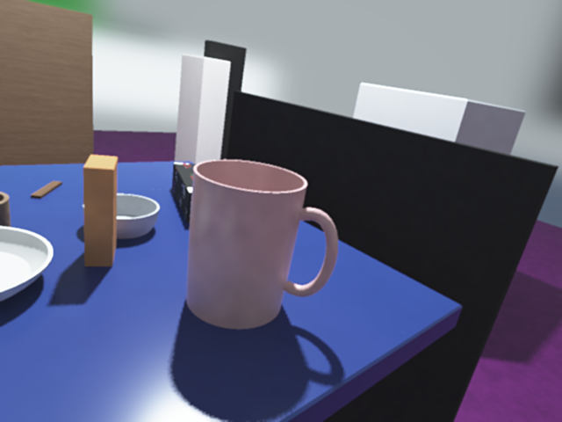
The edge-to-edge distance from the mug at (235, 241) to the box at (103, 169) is 8 centimeters.
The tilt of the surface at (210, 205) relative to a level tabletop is 90 degrees.
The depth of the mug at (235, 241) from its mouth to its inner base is 12 centimeters.
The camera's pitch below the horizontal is 19 degrees.
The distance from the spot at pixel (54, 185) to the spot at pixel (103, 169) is 27 centimeters.
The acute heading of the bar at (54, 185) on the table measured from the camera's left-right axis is 83 degrees.
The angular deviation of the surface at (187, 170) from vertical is 90 degrees.
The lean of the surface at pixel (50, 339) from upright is 90 degrees.
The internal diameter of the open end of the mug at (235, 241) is 9 centimeters.
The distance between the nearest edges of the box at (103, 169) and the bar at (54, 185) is 16 centimeters.
